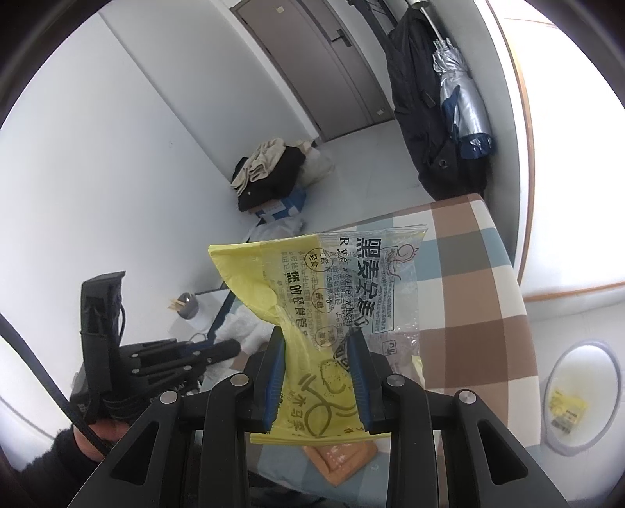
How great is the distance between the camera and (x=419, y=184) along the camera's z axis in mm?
1105

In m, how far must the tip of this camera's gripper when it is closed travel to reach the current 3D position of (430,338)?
0.148

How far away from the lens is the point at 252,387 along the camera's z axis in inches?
2.84

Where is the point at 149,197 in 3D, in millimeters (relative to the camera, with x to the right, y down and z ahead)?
(-832, -365, 935)

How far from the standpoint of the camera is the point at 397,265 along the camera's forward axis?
0.112 metres

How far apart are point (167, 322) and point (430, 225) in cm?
114.7

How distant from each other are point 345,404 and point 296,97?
2.731m

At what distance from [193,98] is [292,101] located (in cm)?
129.8

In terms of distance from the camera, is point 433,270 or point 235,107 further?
point 235,107

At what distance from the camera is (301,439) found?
0.097 m

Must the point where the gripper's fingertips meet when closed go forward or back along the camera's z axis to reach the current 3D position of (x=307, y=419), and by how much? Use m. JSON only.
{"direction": "back", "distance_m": 0.027}

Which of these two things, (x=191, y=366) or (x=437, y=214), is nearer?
(x=191, y=366)

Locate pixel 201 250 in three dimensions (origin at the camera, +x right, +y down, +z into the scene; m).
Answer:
(-0.631, -0.110, 1.190)

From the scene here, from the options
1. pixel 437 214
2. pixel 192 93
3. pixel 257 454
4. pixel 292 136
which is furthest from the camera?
pixel 292 136

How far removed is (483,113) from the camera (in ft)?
0.859

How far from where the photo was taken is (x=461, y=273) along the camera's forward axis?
0.243 m

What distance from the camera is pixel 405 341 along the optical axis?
11.7 centimetres

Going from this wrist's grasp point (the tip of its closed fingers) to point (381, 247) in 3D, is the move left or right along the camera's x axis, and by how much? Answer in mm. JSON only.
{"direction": "right", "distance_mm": 28}

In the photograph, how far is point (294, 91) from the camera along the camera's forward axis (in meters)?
2.005

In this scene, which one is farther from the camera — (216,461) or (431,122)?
(431,122)

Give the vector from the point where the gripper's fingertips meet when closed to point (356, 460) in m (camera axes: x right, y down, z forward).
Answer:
(0.034, 0.139, 0.041)

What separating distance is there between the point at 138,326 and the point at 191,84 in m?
1.536

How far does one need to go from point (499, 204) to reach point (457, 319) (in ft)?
1.111

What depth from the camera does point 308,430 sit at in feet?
0.327

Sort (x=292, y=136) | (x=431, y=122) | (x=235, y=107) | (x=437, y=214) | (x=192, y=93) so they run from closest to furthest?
1. (x=437, y=214)
2. (x=431, y=122)
3. (x=192, y=93)
4. (x=235, y=107)
5. (x=292, y=136)

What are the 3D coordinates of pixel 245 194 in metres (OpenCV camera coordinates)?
(-0.426, -0.451, 1.315)

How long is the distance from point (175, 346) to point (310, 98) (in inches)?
104.14
